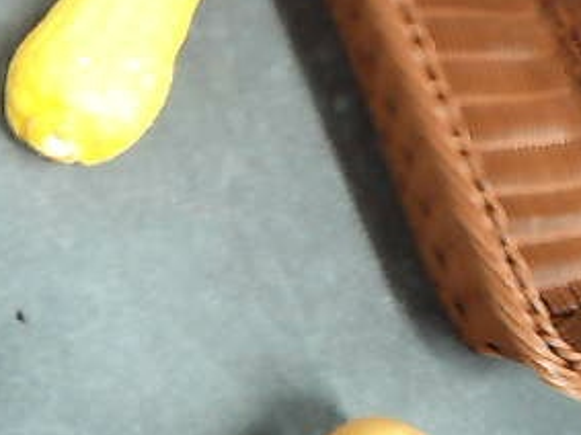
the basket at (x=543, y=78) further from lens than the point at (x=247, y=29)
A. Yes
B. No
=> A. Yes
Checking: how far is the corn at (x=115, y=13) from my camera right now?
A. 30.2 cm
B. 64.5 cm
=> A. 30.2 cm
What's the camera's distance to the point at (x=204, y=310)?
A. 31.6 cm
B. 16.7 cm
=> A. 31.6 cm
